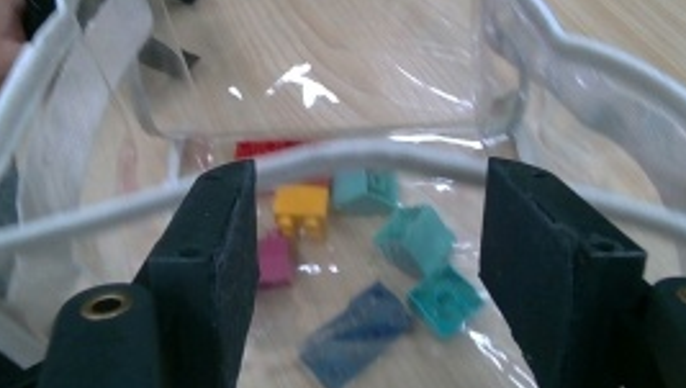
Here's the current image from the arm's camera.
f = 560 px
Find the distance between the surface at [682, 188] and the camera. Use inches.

7.6 inches

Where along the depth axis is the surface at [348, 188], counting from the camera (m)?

0.360 meters

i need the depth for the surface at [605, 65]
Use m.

0.170 meters

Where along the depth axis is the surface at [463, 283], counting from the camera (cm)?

32.3 centimeters

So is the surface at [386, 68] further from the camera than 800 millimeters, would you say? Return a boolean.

false

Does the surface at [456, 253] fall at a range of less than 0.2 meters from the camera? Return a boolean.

false

